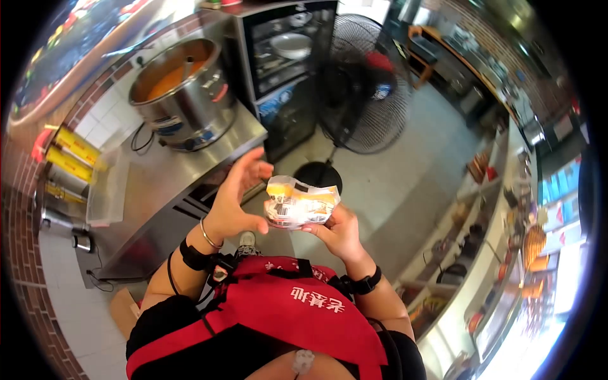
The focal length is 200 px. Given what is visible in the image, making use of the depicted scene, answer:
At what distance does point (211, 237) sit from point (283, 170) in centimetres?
130.4

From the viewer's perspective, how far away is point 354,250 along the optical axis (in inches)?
12.97

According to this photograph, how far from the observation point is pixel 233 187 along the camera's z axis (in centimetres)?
27.7

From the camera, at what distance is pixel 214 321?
0.18 m

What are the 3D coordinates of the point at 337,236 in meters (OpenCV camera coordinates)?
(0.069, 0.072, 0.321)

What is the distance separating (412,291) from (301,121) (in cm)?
150.9

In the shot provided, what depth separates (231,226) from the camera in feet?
0.88

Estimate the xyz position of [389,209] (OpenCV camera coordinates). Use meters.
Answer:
(0.830, 0.145, 1.608)

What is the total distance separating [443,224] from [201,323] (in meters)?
1.90

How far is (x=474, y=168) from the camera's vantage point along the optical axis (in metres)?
1.54

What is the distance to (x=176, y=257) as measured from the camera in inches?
10.83

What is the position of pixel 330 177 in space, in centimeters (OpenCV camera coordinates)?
(26.0, -12.5, 150.2)

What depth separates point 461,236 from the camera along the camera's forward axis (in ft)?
3.29

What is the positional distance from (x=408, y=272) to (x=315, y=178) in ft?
3.55

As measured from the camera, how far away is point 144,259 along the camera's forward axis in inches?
46.70

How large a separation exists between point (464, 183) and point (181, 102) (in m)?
2.45

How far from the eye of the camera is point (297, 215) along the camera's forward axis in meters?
0.27
